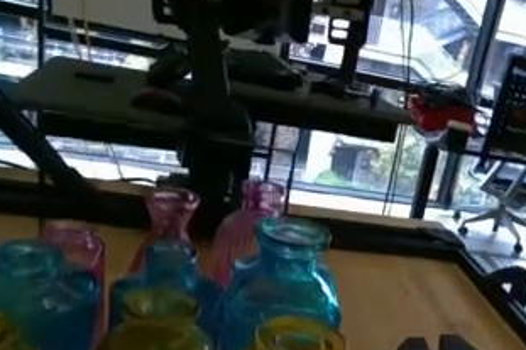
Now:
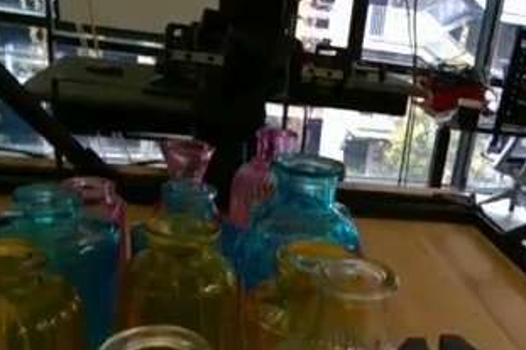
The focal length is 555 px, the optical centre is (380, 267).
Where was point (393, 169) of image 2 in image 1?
[380, 179]
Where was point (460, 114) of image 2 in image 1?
[449, 135]
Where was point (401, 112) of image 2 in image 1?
[391, 138]
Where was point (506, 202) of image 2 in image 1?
[490, 222]
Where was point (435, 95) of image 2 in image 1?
[425, 115]
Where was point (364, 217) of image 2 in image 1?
[347, 250]
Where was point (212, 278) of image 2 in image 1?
out of view
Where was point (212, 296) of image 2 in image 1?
out of view
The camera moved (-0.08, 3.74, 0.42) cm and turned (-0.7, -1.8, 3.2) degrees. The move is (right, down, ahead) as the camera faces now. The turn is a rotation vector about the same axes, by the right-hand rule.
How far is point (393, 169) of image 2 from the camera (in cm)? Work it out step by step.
In image 1: (380, 179)
Lens distortion: small
Without the rotation = (380, 179) rotated by (0.7, 1.8, -3.2) degrees = (392, 172)
Shift in y = 172 - 169 = 3 px, too small to triangulate
Estimated depth ≈ 359.3 cm
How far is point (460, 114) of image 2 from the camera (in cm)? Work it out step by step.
In image 1: (449, 135)
Lens distortion: small
Without the rotation = (449, 135) rotated by (0.7, 1.8, -3.2) degrees = (459, 123)
Shift in y = 123 - 114 = 9 px, too small to triangulate
Estimated depth ≈ 252.2 cm
